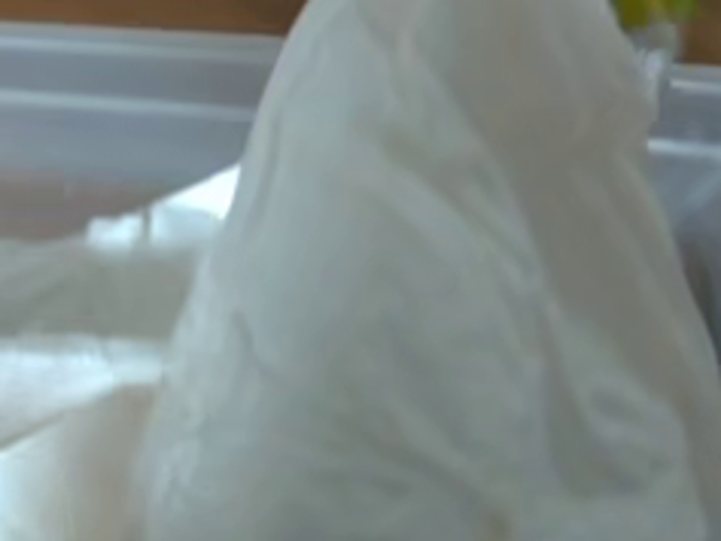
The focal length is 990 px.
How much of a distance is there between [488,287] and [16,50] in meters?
0.176

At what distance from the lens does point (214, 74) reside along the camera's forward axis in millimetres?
231

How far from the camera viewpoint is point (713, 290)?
271 millimetres

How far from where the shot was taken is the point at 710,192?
24.9cm

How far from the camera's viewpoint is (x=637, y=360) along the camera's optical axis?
10.0cm

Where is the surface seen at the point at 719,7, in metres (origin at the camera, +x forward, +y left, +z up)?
(0.317, -0.111, 0.083)

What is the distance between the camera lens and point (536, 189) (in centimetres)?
9.7

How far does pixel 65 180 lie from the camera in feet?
1.025

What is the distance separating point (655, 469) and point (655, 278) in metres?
0.018

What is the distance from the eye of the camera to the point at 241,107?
0.245m

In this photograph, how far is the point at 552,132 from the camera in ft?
0.319

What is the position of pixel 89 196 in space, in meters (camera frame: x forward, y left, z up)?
(0.314, 0.088, 0.024)

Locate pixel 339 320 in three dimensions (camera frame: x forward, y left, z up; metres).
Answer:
(0.091, 0.002, -0.005)

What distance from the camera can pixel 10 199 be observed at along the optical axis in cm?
31.6
